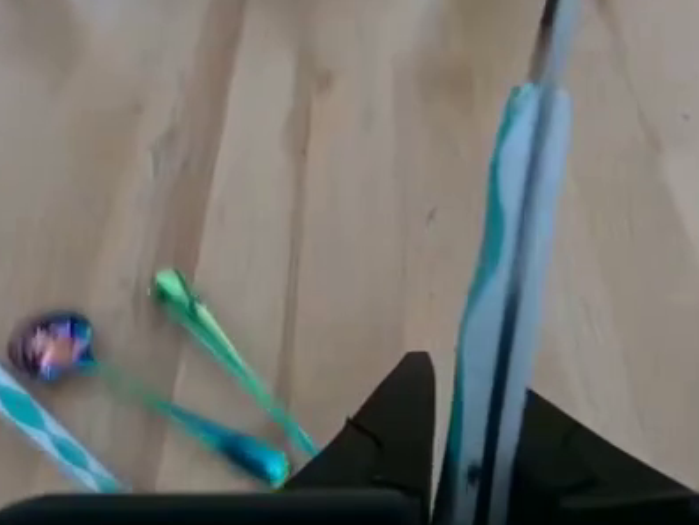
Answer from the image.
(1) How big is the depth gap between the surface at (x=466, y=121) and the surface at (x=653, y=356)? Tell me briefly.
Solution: The surface at (x=466, y=121) is farther by 8.3 cm.
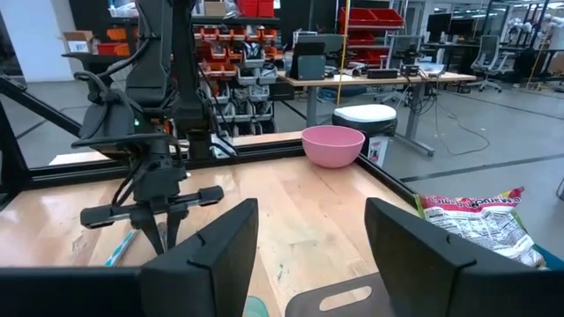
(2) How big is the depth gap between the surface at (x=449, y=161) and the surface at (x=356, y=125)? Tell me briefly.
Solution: The surface at (x=449, y=161) is farther by 78.1 cm.
